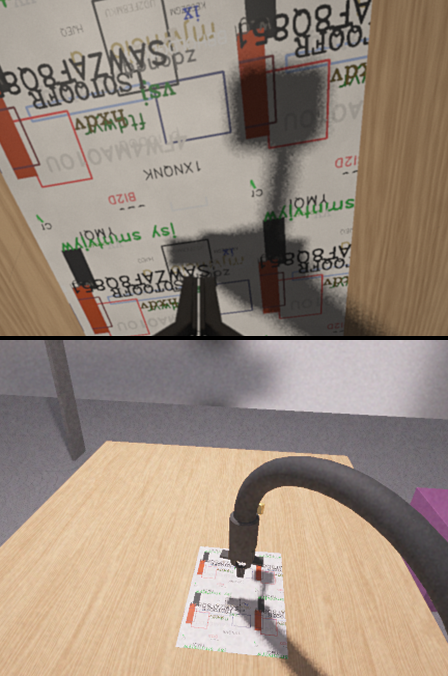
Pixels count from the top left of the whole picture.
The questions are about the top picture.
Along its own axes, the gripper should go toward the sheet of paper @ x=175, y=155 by 14 millimetres left and 45 millimetres up.
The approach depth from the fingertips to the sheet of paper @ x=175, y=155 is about 57 millimetres.
